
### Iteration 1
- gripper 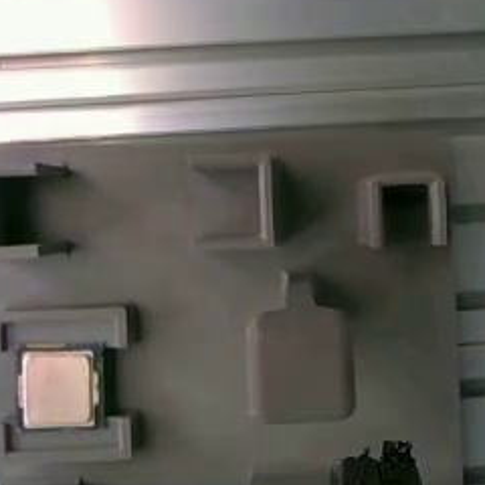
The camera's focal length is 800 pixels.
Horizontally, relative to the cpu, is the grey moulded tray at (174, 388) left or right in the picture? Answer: right
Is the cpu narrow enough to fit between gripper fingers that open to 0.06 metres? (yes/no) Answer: yes

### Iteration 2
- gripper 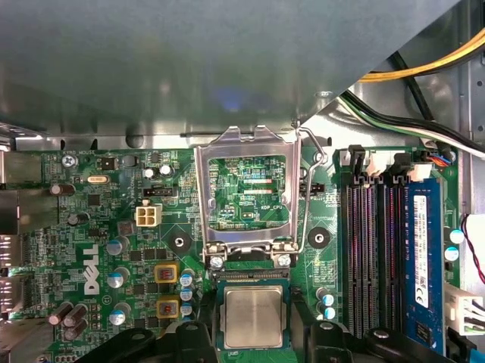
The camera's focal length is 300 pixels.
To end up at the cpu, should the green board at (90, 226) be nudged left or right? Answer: right
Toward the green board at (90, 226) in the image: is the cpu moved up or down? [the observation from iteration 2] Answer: up
